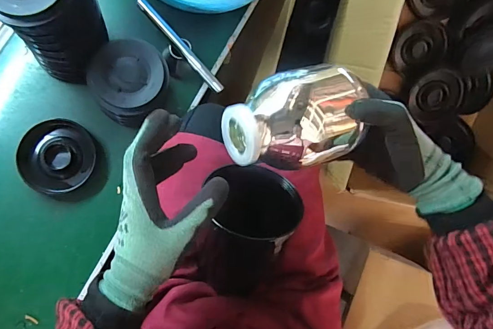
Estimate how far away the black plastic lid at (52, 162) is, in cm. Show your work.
Edges: (15, 156), (98, 156)
Actual span ≈ 13.8 cm
Apparent span = 98 - 15 = 83 px
Focal length ≈ 350 px
Depth = focal length × actual span / apparent span = 350 × 13.8 / 83 = 58.2 cm
